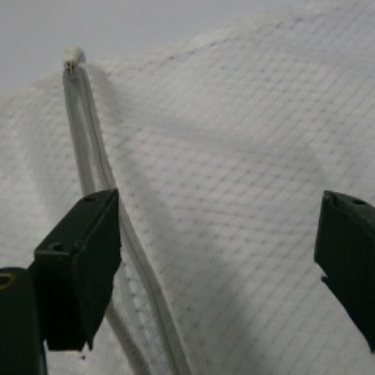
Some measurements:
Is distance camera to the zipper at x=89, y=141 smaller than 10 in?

Yep

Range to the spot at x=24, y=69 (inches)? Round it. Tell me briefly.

8 in or so.

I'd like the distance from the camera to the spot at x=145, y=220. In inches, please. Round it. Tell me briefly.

About 6 in from the camera.

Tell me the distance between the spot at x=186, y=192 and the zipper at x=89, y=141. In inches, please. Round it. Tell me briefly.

Close to 2 in.

